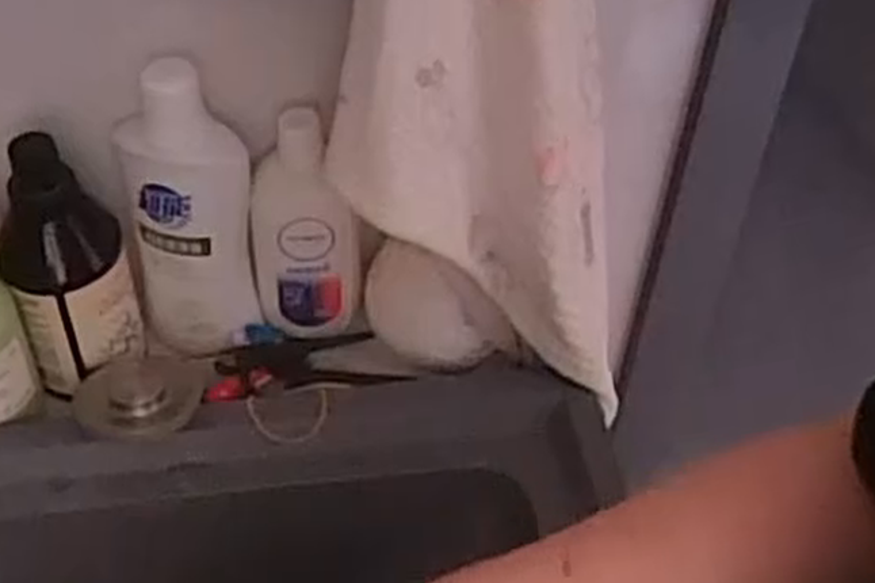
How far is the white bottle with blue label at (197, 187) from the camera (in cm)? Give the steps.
Opposite edges: (162, 54), (220, 351)
Real size ≈ 20.8 cm
Size in the image = √((220 − 162)² + (351 − 54)²) = 303 px
Focal length ≈ 1080 px
Depth = focal length × real size ÷ size in the image = 1080 × 20.8 ÷ 303 = 74.1 cm
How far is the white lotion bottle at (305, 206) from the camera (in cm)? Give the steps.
Opposite edges: (295, 103), (311, 338)
Real size ≈ 16.2 cm
Size in the image = √((311 − 295)² + (338 − 103)²) = 236 px
Depth = focal length × real size ÷ size in the image = 1080 × 16.2 ÷ 236 = 74.1 cm
